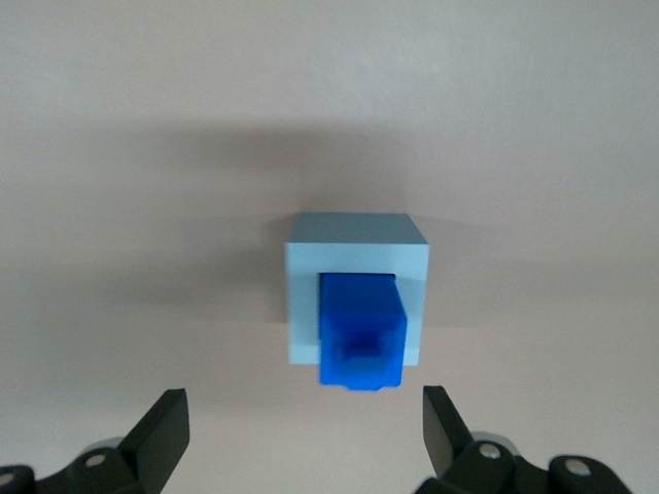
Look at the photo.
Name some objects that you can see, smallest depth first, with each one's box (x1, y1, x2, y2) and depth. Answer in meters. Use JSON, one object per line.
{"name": "blue block", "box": [319, 274, 407, 391], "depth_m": 0.209}
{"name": "light blue box", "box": [285, 213, 429, 365], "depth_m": 0.252}

